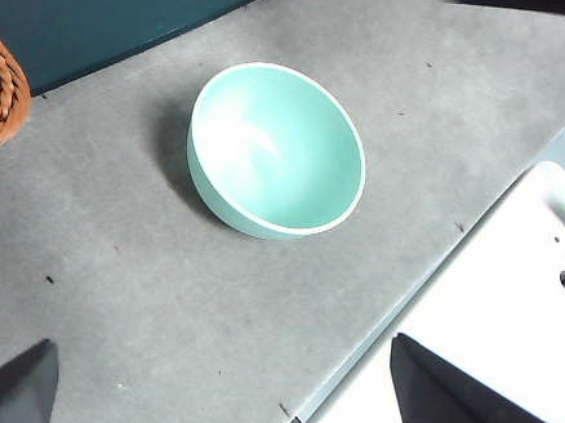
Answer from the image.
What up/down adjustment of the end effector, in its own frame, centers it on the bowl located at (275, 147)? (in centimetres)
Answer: down by 3.7
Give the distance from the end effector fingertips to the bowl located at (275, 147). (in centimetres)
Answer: 32.6
